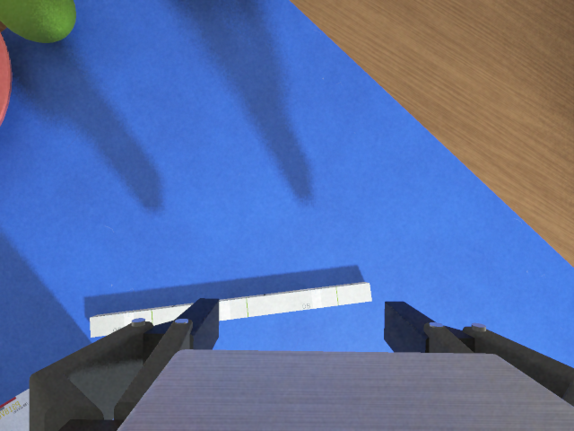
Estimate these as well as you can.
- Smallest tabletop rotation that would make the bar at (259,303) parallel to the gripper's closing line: 7 degrees
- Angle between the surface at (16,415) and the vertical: 0 degrees
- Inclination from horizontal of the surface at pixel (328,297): 0 degrees
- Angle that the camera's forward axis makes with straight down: 8 degrees
